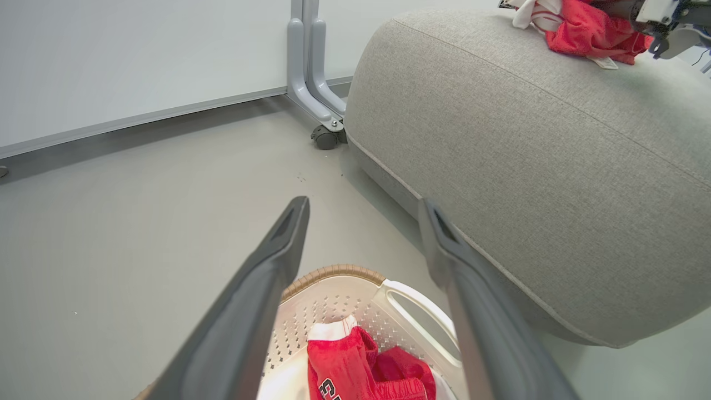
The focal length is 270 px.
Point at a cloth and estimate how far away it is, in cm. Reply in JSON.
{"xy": [354, 374], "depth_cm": 27.5}
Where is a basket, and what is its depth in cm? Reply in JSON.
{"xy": [341, 290], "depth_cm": 31.3}
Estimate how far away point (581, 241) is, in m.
0.287
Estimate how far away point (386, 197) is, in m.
0.599
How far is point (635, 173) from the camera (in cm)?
25.1
